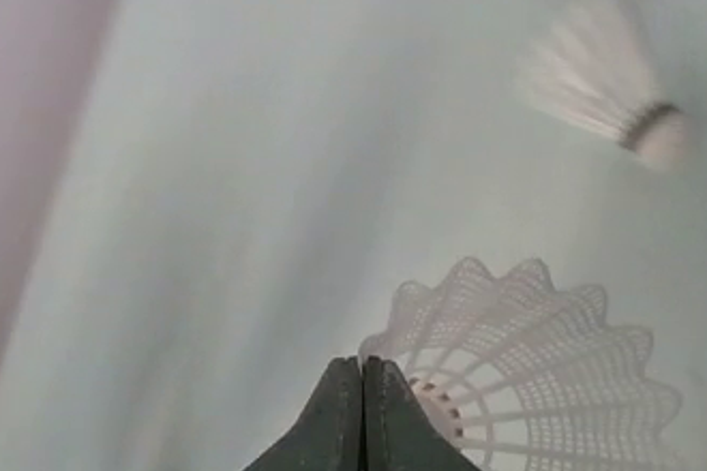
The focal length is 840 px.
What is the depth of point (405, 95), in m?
0.475
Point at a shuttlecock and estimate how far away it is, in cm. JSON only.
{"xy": [588, 76], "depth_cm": 35.8}
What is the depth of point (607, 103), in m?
0.358
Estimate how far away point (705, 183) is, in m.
0.355
